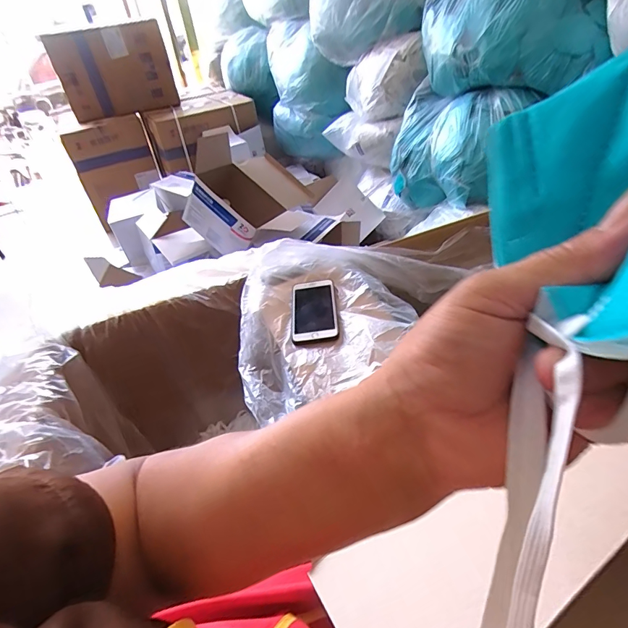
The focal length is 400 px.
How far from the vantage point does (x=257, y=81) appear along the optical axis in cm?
244.3

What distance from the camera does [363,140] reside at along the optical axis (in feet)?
5.787

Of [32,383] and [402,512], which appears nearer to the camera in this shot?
[402,512]

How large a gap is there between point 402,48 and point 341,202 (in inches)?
24.73

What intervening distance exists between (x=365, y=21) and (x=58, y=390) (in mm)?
1739

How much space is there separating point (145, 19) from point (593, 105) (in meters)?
2.690

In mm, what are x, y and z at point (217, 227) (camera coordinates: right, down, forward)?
(-325, -291, 1349)

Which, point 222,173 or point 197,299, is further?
point 222,173

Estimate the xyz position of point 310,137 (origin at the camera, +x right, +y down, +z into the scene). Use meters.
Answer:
(-0.017, -0.937, 2.132)

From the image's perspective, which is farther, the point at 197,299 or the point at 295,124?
the point at 295,124

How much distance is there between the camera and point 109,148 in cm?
230.6

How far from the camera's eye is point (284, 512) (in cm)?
18.7

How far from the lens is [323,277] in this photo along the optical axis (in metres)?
0.799

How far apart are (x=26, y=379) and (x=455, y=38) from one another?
1533 mm

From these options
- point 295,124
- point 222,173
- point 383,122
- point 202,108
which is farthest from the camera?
point 202,108

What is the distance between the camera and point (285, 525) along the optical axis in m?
0.190

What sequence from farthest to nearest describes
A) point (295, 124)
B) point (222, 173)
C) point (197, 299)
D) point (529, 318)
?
1. point (295, 124)
2. point (222, 173)
3. point (197, 299)
4. point (529, 318)

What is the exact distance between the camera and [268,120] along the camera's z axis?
8.519 ft

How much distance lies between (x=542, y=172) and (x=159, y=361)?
0.866m

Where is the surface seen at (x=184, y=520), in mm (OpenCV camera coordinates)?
(-73, 117, 228)

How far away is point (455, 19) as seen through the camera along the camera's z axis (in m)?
1.319

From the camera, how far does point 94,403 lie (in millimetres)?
779

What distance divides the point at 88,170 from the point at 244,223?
1.758m
